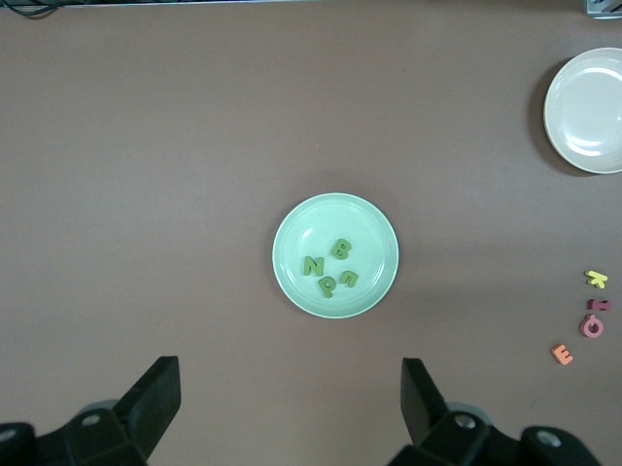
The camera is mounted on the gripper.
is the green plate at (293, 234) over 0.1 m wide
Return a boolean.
true
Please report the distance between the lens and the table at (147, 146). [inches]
Approximately 24.0 in.
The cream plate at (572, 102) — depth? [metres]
Around 0.615 m.
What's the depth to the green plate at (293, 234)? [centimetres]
Estimated at 61.1 cm.
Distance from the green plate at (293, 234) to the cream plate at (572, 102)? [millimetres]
Around 509 mm, point to point.
